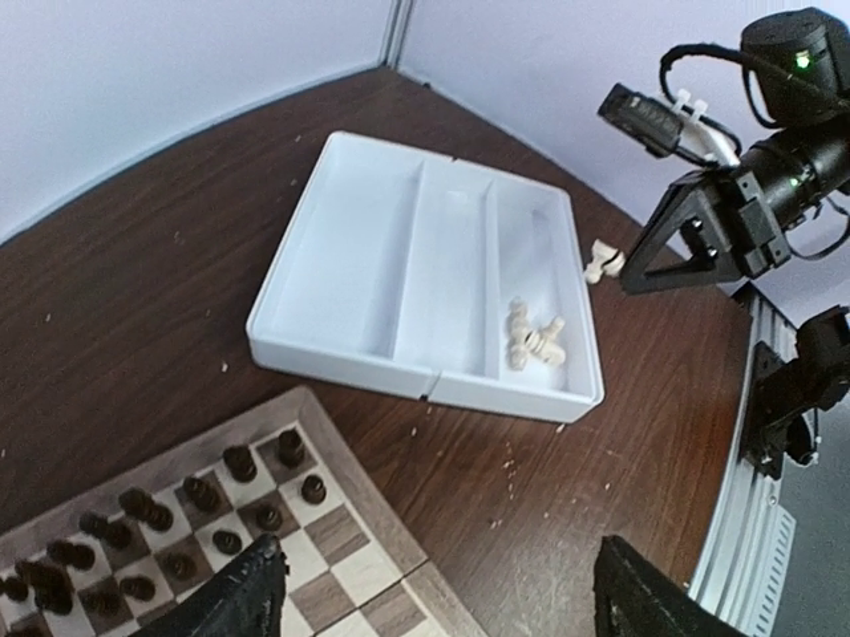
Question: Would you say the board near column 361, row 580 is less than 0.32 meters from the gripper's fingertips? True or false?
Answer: True.

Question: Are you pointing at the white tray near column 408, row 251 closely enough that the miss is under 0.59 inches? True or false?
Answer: False.

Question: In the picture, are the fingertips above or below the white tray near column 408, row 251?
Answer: The fingertips appear below the white tray near column 408, row 251 in the picture.

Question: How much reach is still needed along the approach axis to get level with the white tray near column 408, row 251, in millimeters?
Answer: That'd be 349 millimeters.

